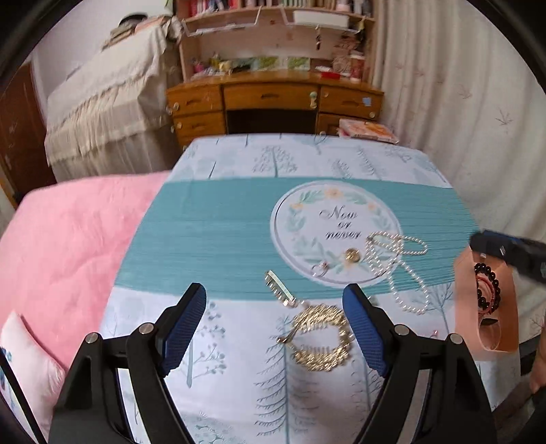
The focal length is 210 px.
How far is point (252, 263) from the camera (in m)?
0.259
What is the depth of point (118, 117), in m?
0.873
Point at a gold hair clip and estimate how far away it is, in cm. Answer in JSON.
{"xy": [280, 290], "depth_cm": 23.5}
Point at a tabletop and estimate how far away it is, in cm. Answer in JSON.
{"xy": [212, 236], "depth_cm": 28.9}
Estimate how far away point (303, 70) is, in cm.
113.1
